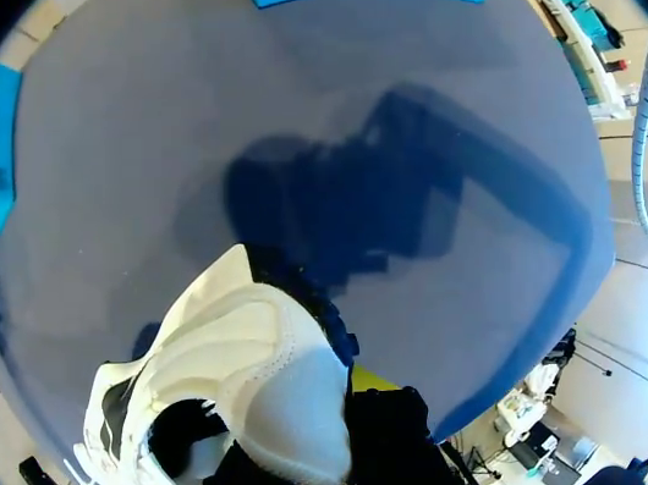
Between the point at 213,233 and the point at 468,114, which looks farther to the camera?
the point at 468,114

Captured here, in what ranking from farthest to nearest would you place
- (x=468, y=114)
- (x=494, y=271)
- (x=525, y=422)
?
(x=525, y=422) > (x=494, y=271) > (x=468, y=114)

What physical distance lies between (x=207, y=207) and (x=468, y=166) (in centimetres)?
26.8

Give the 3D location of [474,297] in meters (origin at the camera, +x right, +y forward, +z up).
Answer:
(0.179, 0.262, -0.062)

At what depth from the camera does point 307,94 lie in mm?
211

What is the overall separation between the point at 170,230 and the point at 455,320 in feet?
1.029

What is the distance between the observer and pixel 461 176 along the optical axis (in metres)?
0.244

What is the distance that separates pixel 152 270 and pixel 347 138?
218 mm

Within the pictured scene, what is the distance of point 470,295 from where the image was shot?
10.27 inches

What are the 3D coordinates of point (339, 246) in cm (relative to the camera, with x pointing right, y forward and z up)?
(1.4, 23.0, -0.3)

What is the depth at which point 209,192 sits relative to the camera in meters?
0.206

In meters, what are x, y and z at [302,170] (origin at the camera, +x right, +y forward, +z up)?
(-0.019, 0.218, 0.063)

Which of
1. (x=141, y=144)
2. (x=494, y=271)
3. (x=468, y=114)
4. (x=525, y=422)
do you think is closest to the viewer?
(x=141, y=144)

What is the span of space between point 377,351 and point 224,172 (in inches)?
8.99

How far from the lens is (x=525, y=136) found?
0.841ft

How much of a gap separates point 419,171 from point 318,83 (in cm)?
13.0

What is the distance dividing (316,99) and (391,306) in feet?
0.697

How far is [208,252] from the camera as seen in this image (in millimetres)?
211

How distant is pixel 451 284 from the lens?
0.254 m

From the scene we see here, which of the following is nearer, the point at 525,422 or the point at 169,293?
the point at 169,293

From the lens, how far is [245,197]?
21.2cm

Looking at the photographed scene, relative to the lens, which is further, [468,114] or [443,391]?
[443,391]

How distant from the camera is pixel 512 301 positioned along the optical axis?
27.7 cm
